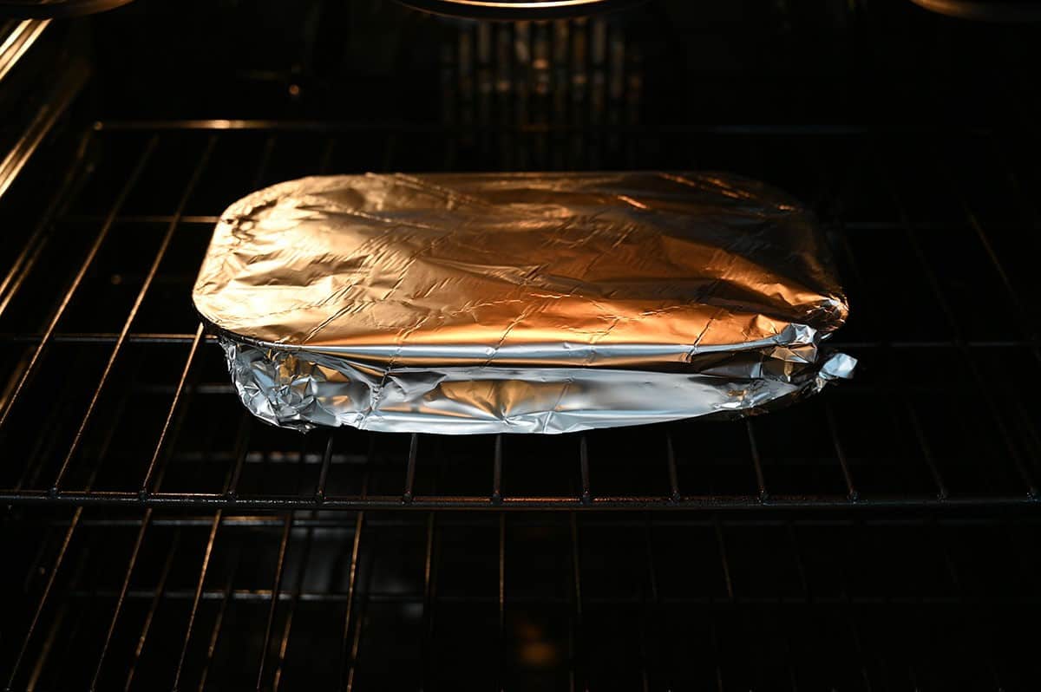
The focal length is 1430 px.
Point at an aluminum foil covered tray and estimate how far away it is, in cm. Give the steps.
Pixel: (521, 297)
Edge pixels: (193, 297), (844, 297)
Size in pixels = 844 - 193 = 651 px
Physical size ≈ 35.0 cm
Depth = focal length · physical size / size in pixels = 1430 · 35.0 / 651 = 76.9 cm
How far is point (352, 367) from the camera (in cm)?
73.7
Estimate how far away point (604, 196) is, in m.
0.870
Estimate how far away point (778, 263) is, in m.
0.800
